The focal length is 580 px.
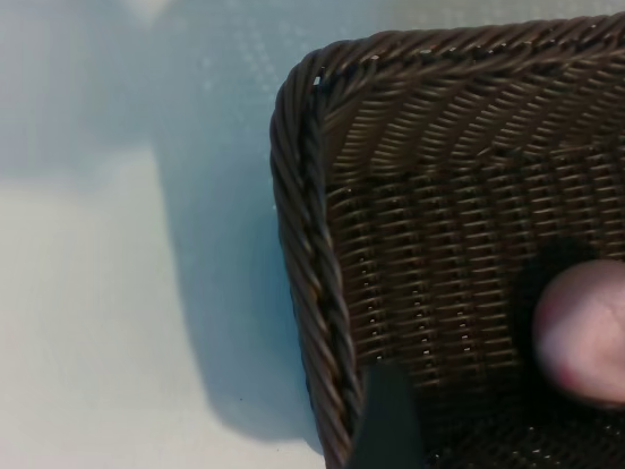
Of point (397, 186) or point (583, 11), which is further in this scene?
point (583, 11)

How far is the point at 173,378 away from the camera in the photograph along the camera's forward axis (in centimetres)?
25.3

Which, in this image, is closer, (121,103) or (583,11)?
(121,103)

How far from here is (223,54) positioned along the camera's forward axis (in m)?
0.269

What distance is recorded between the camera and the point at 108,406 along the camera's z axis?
0.243 m

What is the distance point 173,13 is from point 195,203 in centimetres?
8.8

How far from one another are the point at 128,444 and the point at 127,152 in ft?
0.400

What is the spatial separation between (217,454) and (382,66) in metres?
0.175

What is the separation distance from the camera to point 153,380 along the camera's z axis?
0.250 meters

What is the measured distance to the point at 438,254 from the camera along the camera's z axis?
271mm

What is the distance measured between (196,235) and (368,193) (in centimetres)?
7.9

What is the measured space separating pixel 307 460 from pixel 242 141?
0.148 meters

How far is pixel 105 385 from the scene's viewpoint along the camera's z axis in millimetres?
243

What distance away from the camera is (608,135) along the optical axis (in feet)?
0.935

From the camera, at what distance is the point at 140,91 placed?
25.6 cm

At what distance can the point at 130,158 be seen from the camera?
0.253 metres

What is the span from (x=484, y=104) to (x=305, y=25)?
10.2cm

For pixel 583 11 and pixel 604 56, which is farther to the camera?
pixel 583 11

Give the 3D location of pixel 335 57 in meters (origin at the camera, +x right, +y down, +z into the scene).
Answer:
(0.007, -0.057, 0.187)

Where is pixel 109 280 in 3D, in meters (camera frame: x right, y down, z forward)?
(-0.085, 0.019, 0.247)

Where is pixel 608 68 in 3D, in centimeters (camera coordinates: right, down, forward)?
(11.6, -6.5, 23.1)
